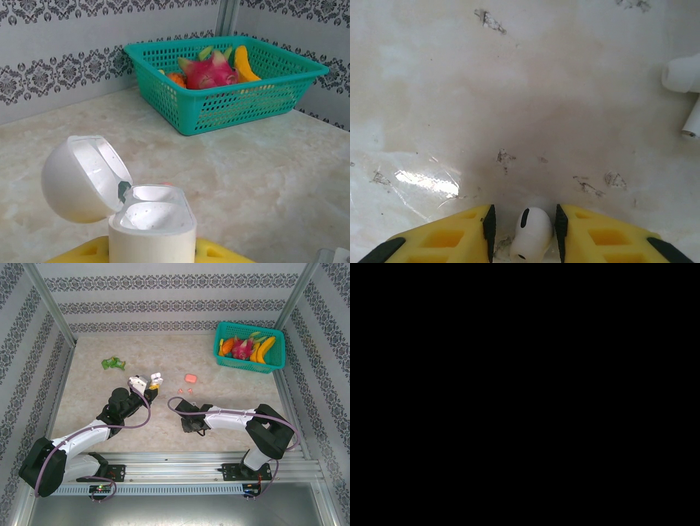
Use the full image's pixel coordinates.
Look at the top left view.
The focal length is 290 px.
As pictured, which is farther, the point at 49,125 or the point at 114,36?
the point at 114,36

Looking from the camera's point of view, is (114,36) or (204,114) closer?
(204,114)

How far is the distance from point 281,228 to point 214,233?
90mm

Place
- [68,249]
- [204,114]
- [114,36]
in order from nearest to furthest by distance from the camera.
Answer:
[68,249], [204,114], [114,36]

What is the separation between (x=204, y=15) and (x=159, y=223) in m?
0.78

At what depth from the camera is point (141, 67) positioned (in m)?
0.57

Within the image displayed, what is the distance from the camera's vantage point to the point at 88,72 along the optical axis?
0.60 meters

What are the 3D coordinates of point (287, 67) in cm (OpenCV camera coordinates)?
(24.7, -14.1, 67.7)

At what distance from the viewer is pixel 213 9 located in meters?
0.79

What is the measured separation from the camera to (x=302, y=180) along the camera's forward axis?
0.47 m

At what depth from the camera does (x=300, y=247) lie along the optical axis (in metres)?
0.35

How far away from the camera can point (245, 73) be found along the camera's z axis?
25.84 inches

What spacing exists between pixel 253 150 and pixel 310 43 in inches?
13.29

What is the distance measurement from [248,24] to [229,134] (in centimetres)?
37.9

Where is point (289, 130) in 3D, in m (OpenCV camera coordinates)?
(0.223, 0.000, 0.596)

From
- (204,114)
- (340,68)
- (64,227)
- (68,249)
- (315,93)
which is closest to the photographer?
(68,249)

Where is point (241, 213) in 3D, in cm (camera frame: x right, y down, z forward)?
(8.8, 10.9, 39.2)

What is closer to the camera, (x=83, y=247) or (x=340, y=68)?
(x=83, y=247)

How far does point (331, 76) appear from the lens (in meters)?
0.69

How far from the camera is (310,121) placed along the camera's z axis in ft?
2.10

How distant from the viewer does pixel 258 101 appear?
0.57 metres

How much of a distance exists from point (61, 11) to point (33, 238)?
1.274ft

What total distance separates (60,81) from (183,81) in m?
0.25
